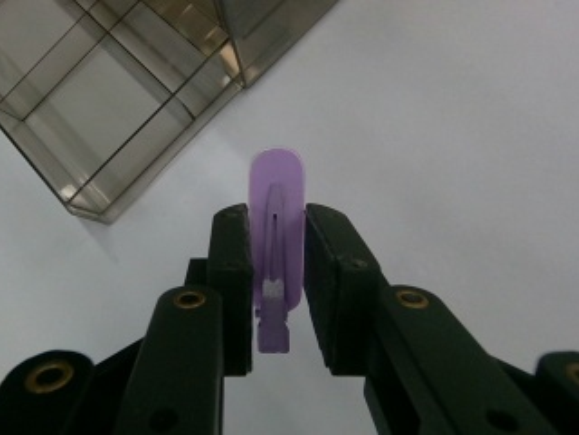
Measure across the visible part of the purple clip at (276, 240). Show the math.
Actual size: about 4.7 cm
Edge pixels: (276, 149), (276, 352)
Apparent size = 352 - 149 = 203 px
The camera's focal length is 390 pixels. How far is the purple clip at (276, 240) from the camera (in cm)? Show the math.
Depth = focal length * actual size / apparent size = 390 * 4.7 / 203 = 9.0 cm
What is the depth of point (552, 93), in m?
0.166
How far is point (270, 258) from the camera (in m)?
0.092
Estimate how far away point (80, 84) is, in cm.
20.4
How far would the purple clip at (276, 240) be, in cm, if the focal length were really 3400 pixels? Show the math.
Depth = focal length * actual size / apparent size = 3400 * 4.7 / 203 = 78.7 cm
